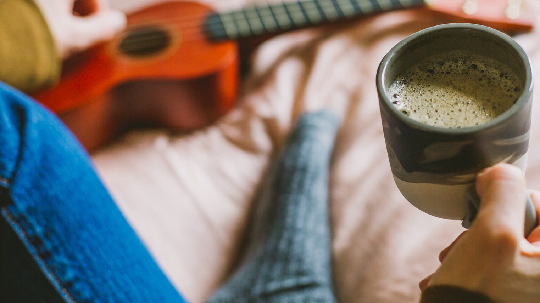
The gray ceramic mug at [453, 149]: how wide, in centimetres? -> 7.7 centimetres
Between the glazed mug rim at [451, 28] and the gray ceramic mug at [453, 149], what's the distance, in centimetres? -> 7.1 centimetres
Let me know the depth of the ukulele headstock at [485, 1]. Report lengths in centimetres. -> 73.7 centimetres
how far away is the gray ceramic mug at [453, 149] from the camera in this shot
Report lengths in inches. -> 14.0 inches
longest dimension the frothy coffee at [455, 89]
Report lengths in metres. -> 0.074 metres
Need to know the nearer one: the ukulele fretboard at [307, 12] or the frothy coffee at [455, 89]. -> The frothy coffee
